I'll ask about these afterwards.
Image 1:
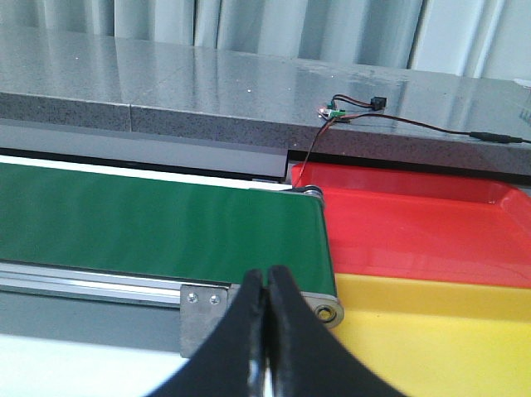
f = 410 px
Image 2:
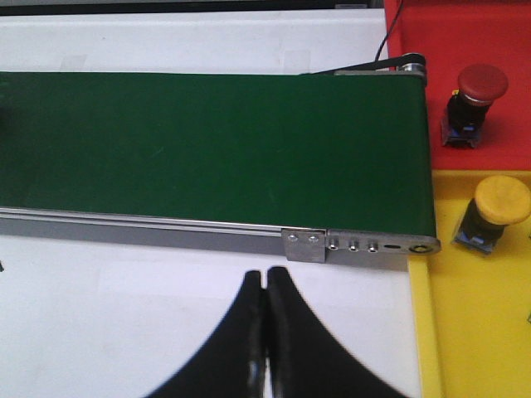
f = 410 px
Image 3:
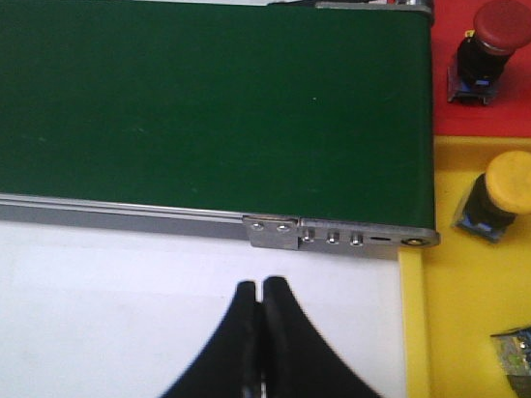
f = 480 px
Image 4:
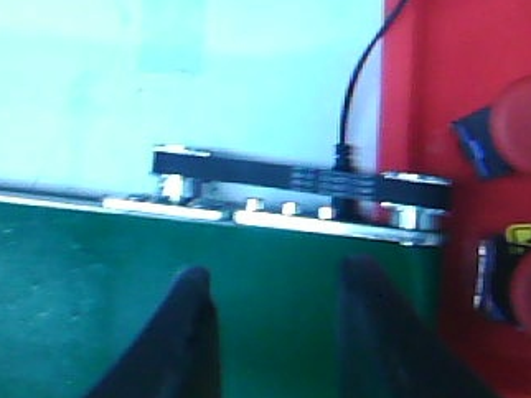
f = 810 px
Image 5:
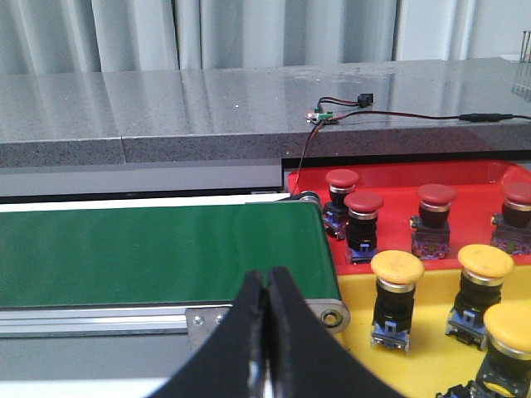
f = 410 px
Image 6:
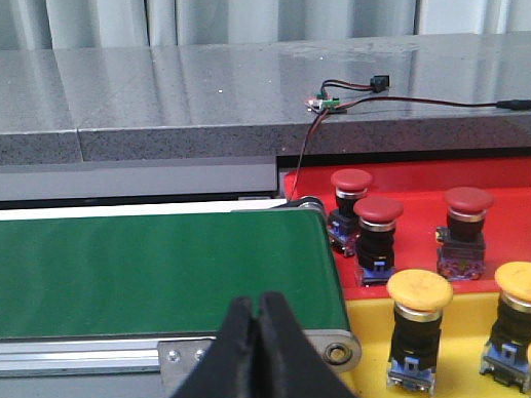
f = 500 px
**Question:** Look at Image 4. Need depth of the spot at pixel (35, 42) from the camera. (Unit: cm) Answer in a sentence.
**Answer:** It's roughly 37.2 cm from the lens.

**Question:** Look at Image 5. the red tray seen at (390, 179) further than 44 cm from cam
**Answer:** yep

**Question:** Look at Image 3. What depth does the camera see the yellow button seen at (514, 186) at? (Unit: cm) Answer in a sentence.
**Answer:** The depth is 26.8 cm.

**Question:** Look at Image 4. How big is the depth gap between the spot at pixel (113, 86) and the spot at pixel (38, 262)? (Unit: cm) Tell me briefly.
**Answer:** About 6.9 cm further away.

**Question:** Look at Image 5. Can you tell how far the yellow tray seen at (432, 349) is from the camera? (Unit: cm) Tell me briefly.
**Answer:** Close to 32.9 cm.

